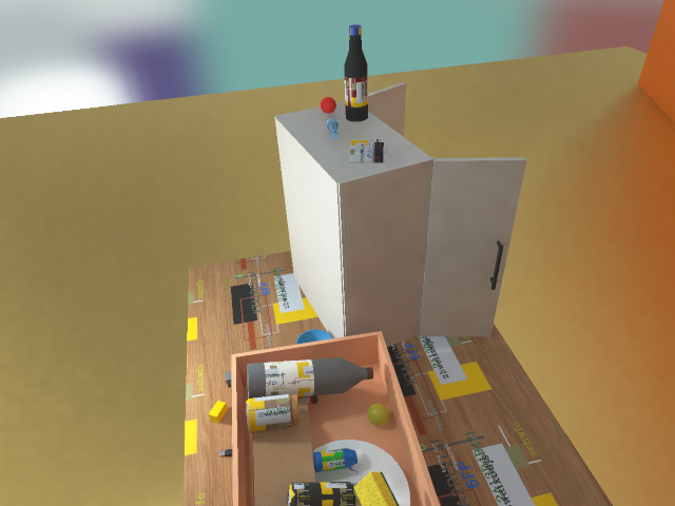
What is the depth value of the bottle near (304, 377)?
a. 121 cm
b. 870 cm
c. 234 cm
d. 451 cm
a
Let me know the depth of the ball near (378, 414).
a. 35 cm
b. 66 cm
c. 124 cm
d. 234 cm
c
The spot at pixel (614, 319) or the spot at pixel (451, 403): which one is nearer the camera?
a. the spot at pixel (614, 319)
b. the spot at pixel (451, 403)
b
